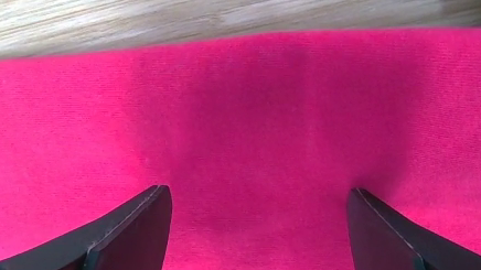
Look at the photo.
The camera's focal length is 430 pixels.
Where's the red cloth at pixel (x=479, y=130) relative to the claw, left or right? Right.
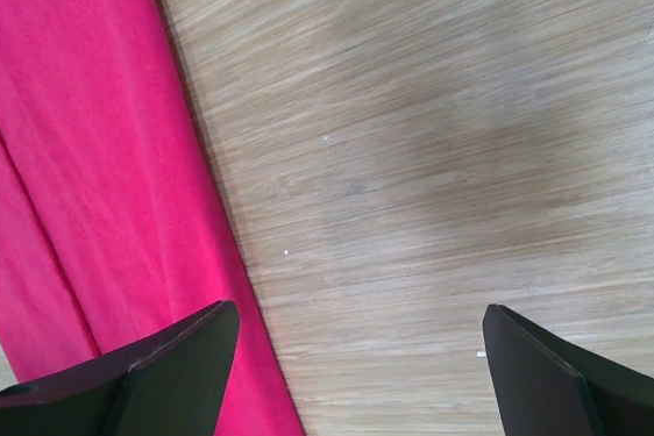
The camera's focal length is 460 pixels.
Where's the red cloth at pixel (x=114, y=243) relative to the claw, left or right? Left.
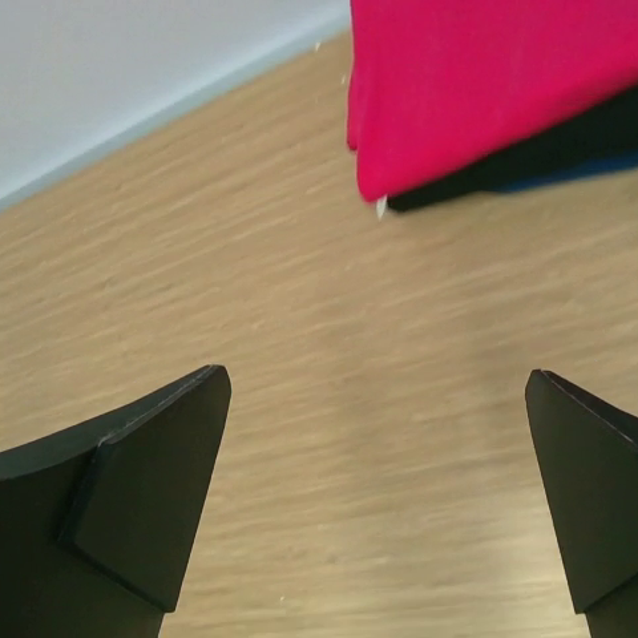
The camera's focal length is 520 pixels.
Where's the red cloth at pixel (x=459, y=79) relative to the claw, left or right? Right.
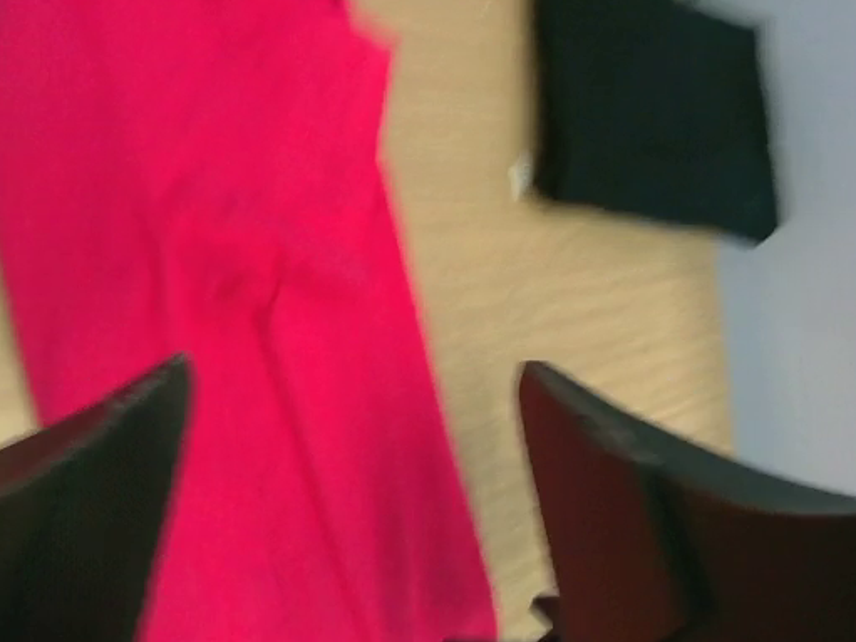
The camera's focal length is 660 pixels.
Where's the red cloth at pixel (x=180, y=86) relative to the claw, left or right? Left.
